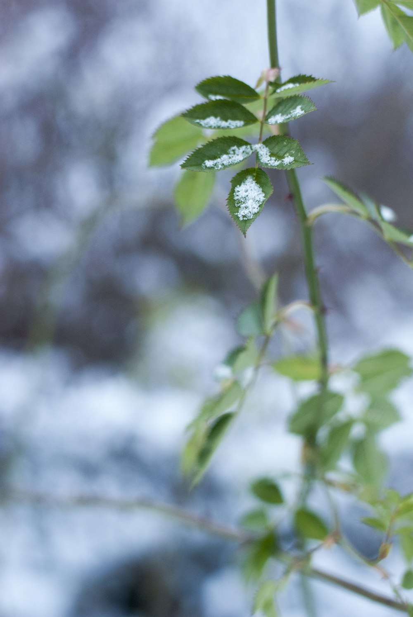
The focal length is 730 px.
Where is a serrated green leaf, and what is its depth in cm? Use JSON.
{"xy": [219, 115], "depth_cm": 28.2}
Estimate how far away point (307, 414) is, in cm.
40.6
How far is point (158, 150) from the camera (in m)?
0.372
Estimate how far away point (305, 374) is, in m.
0.418
